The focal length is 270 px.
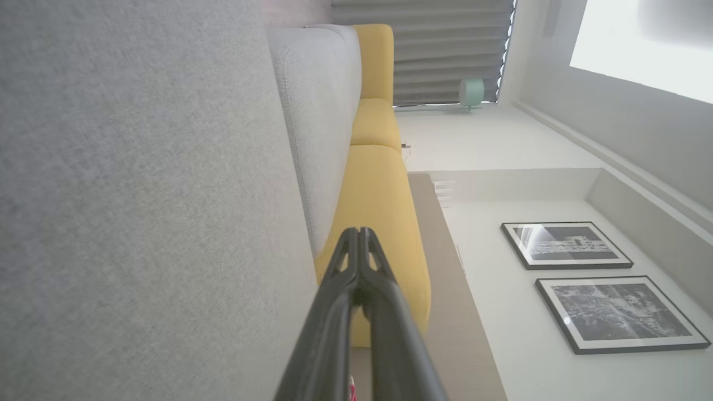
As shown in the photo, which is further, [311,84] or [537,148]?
[537,148]

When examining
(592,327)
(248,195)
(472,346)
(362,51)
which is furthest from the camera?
(362,51)

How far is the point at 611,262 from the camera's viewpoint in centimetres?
152.1

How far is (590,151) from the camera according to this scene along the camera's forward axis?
7.220ft

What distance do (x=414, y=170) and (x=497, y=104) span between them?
2.374 m

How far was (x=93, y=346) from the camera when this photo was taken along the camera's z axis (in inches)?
4.65

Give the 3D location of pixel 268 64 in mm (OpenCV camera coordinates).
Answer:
(-111, -187, 339)

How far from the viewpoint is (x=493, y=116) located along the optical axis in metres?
3.123

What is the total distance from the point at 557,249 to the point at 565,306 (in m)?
0.459

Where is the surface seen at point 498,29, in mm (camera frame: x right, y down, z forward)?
(1692, -2185, 3148)

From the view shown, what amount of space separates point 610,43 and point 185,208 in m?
3.187

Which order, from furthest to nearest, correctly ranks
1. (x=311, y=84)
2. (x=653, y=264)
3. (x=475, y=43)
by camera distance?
(x=475, y=43), (x=653, y=264), (x=311, y=84)

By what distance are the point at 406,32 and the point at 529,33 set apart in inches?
57.32

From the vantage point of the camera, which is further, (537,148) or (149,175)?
(537,148)

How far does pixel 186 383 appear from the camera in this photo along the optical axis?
174 millimetres

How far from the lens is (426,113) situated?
3.361m

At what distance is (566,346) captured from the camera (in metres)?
1.156

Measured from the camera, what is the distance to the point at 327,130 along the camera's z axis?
2.384ft

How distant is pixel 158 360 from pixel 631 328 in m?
1.765

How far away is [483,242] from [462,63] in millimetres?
2681

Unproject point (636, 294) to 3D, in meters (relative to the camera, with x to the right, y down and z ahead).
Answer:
(1.436, 0.420, 1.323)

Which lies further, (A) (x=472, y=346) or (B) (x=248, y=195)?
(A) (x=472, y=346)

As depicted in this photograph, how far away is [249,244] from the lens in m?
0.254
